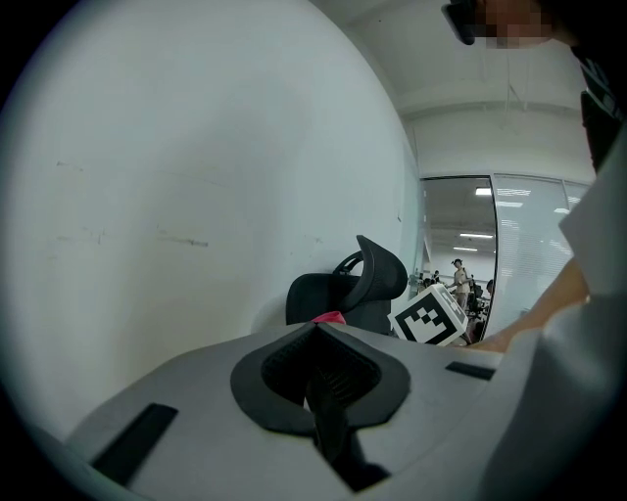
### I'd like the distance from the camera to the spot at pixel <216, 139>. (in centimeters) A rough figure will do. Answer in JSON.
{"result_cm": 20}

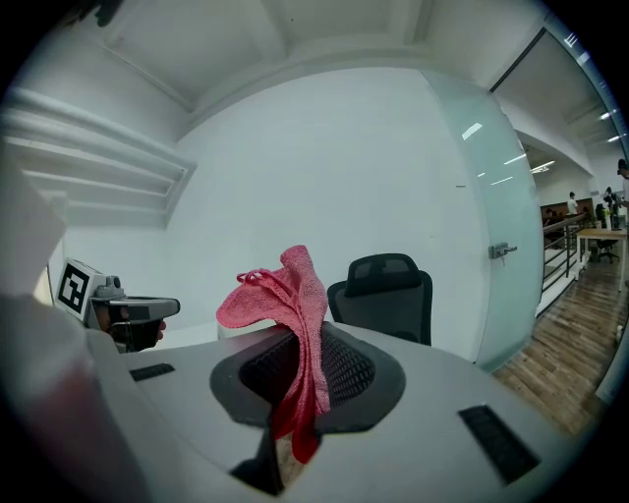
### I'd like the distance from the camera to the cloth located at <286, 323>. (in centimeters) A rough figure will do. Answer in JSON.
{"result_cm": 10}

